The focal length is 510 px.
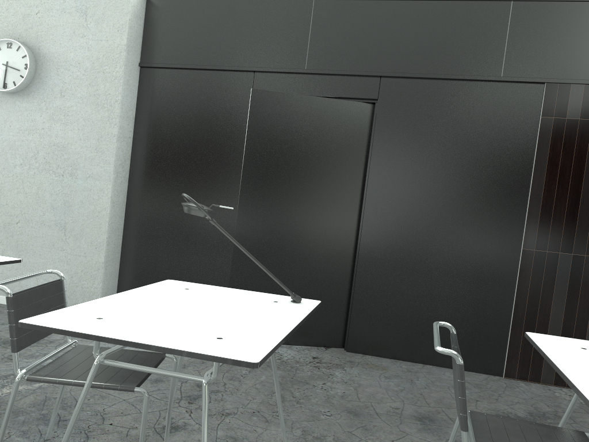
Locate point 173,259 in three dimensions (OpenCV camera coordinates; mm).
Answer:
(-946, 303, 3987)

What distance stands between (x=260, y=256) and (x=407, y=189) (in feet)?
3.74

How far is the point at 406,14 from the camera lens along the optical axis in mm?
3581

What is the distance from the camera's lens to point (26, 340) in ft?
5.60

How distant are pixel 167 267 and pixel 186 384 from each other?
4.52 feet

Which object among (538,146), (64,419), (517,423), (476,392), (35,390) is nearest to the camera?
(517,423)

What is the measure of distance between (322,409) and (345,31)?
8.42 feet

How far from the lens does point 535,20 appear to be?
3.38 metres

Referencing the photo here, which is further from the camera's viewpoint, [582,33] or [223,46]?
[223,46]

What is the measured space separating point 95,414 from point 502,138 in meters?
2.93

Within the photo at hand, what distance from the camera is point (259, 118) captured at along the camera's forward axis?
3596 millimetres

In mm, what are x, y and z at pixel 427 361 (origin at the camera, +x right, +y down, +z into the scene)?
(933, 986, 3590)

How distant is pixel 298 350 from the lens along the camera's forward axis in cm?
364

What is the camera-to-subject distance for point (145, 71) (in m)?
4.04

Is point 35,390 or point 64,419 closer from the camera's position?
point 64,419

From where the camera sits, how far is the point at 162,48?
3.99 m

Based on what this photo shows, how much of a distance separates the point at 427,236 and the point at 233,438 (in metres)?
1.95

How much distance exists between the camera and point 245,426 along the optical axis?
237 cm

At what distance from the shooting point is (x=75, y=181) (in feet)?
12.9

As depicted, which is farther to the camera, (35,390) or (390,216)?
(390,216)

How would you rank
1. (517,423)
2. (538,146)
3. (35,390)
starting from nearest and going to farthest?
(517,423) → (35,390) → (538,146)

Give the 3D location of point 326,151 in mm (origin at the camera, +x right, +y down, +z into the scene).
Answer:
(233, -498, 3662)

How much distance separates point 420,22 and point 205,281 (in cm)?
245
